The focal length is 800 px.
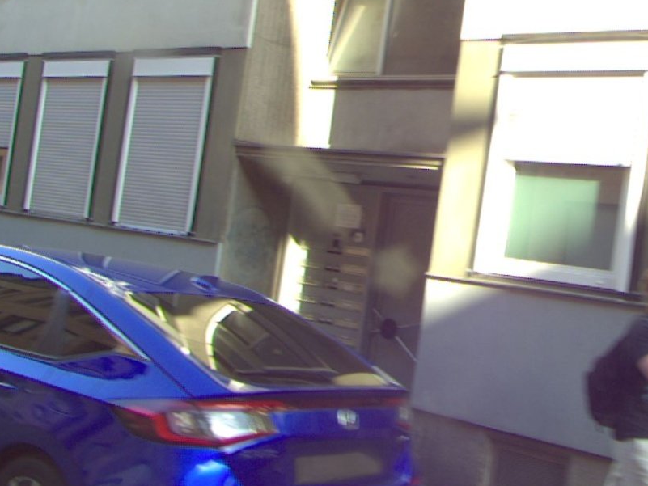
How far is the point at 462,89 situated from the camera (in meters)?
5.94

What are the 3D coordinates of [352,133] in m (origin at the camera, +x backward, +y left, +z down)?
(-7.60, -0.28, -0.98)

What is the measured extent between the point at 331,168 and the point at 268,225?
915 millimetres

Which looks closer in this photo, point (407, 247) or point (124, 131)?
point (407, 247)

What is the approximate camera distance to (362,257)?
24.6 feet

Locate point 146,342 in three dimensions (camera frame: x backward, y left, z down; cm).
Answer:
(-341, 69, 39)

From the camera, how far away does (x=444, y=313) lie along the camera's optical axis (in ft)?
19.1

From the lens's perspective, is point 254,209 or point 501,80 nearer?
point 501,80

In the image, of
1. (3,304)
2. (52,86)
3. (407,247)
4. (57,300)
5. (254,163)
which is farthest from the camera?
(52,86)

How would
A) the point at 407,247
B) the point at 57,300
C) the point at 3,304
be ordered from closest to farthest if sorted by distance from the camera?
the point at 57,300
the point at 3,304
the point at 407,247

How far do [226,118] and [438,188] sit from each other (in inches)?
81.5

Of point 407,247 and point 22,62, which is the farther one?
point 22,62

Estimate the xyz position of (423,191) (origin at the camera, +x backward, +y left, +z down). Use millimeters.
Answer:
(-6960, -870, -434)

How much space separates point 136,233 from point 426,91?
3.20 m

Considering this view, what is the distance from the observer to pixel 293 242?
795 centimetres

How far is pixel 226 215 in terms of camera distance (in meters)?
7.53

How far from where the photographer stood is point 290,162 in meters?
7.42

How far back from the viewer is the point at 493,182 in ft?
18.7

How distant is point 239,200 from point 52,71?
324cm

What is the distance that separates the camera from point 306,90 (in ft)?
26.3

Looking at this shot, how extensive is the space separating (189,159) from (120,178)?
3.08 feet

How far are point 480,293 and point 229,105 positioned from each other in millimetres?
3173

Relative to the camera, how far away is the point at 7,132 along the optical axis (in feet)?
33.3
